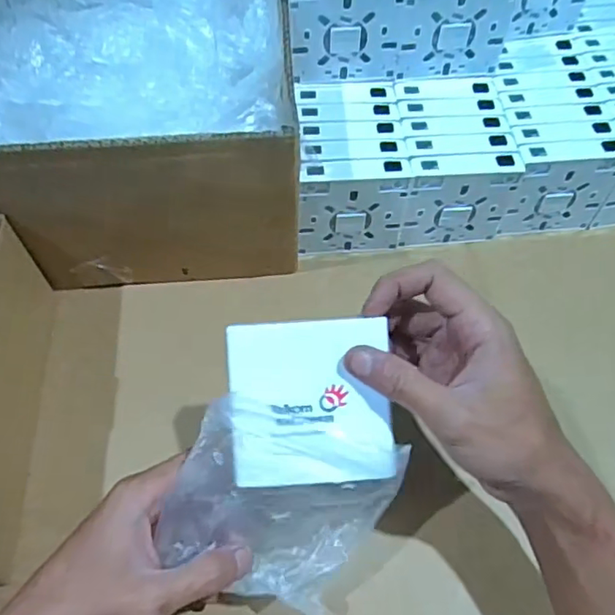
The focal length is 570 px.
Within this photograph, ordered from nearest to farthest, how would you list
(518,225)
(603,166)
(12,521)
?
(12,521)
(603,166)
(518,225)

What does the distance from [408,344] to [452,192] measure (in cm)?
15.7

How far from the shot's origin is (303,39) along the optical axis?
0.44 m

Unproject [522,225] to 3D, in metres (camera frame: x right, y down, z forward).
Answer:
(0.186, -0.071, 0.495)

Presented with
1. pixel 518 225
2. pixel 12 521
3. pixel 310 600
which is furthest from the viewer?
pixel 518 225

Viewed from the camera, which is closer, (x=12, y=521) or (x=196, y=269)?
(x=12, y=521)

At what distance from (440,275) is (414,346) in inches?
2.16

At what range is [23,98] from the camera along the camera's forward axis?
0.40 metres

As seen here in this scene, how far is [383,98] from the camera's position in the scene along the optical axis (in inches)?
18.45

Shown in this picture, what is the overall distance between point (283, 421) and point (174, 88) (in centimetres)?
24.3

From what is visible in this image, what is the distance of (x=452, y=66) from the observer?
0.47 meters

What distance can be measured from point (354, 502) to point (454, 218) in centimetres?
25.5

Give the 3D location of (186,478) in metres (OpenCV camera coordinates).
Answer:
(-0.066, 0.093, 0.312)

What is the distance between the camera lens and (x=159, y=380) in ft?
1.44

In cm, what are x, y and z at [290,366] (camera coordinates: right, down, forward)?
(-0.9, 3.1, 30.3)

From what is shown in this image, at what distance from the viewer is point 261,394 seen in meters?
0.30

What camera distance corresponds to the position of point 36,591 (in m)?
0.28

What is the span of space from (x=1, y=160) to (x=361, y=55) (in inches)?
10.93

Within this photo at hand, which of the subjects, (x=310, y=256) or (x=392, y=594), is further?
(x=310, y=256)

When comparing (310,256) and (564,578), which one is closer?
(564,578)

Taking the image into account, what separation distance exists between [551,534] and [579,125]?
0.32 metres

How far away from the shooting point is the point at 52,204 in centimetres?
38.6

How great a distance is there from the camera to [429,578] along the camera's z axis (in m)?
0.35
